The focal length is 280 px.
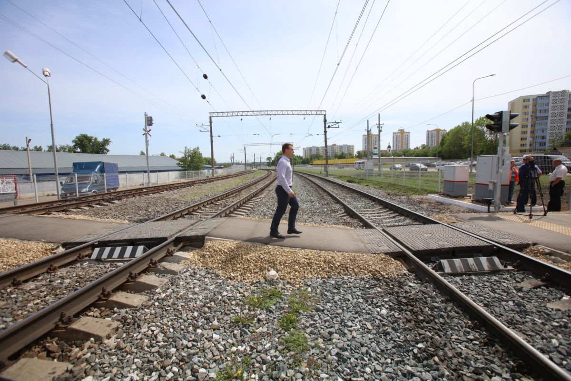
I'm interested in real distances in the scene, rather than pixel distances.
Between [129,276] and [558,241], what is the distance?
7464mm

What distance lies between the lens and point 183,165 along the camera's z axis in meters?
58.7

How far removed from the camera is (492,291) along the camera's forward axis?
3471mm

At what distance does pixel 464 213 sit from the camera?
29.1ft

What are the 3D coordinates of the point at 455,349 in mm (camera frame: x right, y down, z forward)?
(1478, 1379, 2406)

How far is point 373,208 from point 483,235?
16.4 feet

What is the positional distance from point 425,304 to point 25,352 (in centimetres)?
389

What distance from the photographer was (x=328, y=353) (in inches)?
94.3

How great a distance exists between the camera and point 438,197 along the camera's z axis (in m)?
12.8

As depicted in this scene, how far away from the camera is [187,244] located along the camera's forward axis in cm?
534

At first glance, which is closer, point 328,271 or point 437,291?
point 437,291

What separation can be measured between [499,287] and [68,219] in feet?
33.4

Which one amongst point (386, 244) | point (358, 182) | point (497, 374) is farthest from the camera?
point (358, 182)

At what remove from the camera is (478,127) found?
7031 centimetres

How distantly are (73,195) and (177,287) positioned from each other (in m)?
18.8

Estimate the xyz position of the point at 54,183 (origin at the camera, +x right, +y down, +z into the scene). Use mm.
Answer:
(-17040, -544, 20422)

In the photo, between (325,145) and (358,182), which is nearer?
(358,182)

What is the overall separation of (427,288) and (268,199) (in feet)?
33.6

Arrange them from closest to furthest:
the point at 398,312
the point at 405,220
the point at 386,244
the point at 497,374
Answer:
the point at 497,374 < the point at 398,312 < the point at 386,244 < the point at 405,220

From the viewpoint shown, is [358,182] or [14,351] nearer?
[14,351]

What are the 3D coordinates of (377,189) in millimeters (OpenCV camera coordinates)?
(6410, -83, 19375)

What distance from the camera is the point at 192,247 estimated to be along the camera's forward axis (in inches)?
206

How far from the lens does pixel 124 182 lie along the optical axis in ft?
92.2
